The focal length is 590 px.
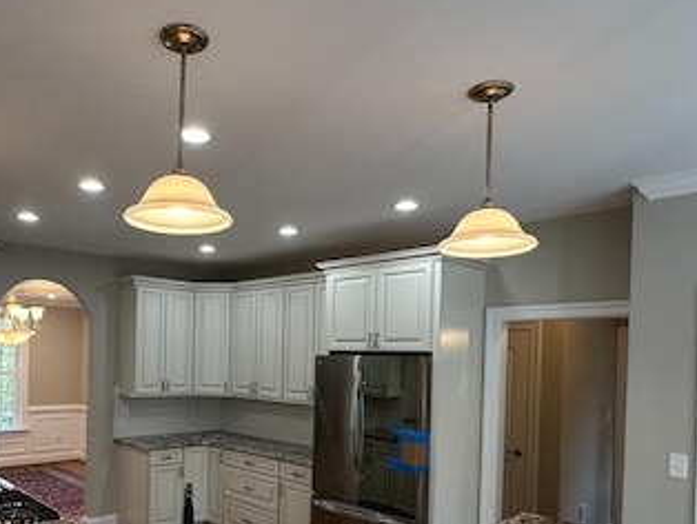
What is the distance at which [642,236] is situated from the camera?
3464 mm

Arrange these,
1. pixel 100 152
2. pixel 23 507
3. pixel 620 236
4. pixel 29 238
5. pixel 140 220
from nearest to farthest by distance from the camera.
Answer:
pixel 140 220
pixel 23 507
pixel 100 152
pixel 620 236
pixel 29 238

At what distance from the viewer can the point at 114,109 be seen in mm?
2253

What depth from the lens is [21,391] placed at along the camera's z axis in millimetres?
7959

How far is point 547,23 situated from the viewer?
1892 mm

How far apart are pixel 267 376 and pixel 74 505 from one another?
9.66ft

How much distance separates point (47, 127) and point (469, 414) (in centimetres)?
306

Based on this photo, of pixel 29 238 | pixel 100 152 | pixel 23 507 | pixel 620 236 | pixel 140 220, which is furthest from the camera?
pixel 29 238

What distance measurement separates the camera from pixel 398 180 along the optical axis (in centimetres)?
328

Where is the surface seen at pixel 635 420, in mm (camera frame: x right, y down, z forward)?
(1473, 868, 3351)

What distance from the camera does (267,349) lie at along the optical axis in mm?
5218

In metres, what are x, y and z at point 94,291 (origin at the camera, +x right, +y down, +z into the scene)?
(-2.38, 0.27, 5.19)

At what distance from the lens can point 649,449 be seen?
327cm

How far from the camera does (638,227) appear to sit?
3485 millimetres

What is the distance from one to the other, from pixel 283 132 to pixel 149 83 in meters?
0.64

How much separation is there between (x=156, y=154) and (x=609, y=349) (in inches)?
185

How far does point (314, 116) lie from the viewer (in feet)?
7.94

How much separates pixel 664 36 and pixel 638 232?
167cm

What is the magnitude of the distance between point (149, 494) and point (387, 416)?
7.64ft

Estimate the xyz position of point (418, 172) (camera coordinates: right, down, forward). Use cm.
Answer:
(31, -41, 315)

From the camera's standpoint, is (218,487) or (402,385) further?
(218,487)

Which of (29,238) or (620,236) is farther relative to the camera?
(29,238)

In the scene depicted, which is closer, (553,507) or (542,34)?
(542,34)
